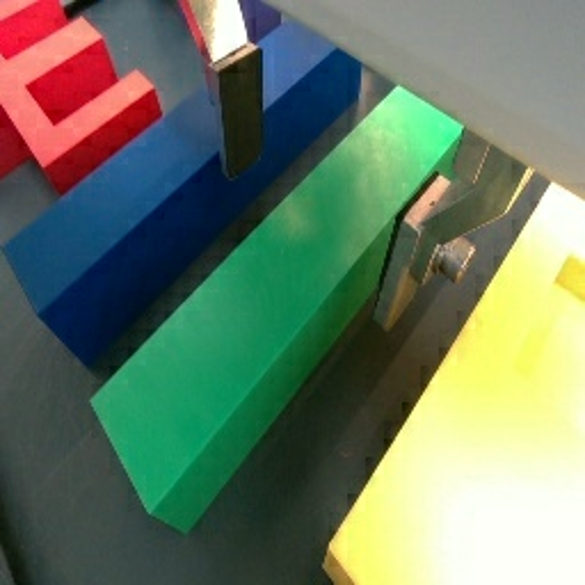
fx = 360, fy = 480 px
What's the distance from my viewpoint to the spot at column 158, row 494? Answer in cm. Just the number. 10.4
Measure how far the spot at column 122, row 106 and the spot at column 394, row 535 are from each other. Answer in cm. Just the number. 20.1
Would you say the spot at column 394, row 535 or the spot at column 238, row 346 is farther from the camera? spot at column 238, row 346
Estimate how far the spot at column 238, row 346 lies from the spot at column 476, row 252 in the physical scene. Answer in cm. Just the number. 12.7
How far away from the viewer does the spot at column 138, row 202 sit? Answer in cm. Just the number. 15.4
For this image, determine the depth of the spot at column 476, row 252. Answer in cm. Just the number. 17.8
Are the camera and the spot at column 67, row 211 separated by more than 10 cm? Return a boolean. True
